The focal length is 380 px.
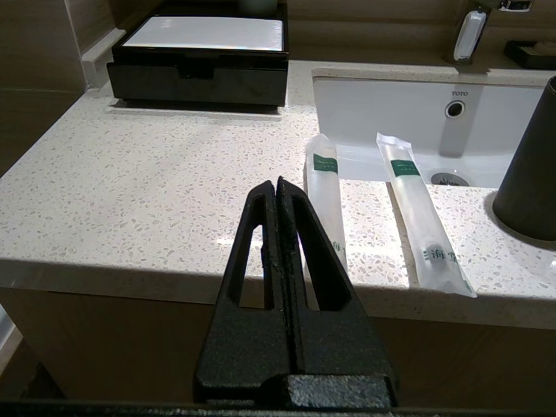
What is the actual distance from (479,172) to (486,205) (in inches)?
13.58

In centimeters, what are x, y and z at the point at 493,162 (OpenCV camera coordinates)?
(36.5, -7.9, 67.4)

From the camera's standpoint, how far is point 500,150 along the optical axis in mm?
674

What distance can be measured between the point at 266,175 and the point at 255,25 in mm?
273

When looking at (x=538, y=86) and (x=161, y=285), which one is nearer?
(x=161, y=285)

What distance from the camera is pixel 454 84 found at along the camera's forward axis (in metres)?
0.610

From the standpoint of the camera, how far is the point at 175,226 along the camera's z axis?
0.308 m

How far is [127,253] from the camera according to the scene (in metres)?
0.282

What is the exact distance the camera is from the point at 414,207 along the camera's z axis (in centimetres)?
32.9

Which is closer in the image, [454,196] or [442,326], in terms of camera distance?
[442,326]

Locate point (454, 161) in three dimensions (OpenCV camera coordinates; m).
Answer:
(0.304, -0.082, 0.679)

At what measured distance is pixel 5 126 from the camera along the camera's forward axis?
0.536 meters

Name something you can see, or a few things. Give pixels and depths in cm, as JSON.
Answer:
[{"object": "dark cup", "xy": [551, 162], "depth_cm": 28.9}, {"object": "box", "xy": [201, 64], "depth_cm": 45.1}, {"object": "tabletop", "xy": [134, 191], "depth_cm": 34.0}]

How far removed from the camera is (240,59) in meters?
0.449

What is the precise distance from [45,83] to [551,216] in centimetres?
59.1

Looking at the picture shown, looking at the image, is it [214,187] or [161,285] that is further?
[214,187]

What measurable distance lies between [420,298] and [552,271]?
0.349ft

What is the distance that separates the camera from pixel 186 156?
389mm
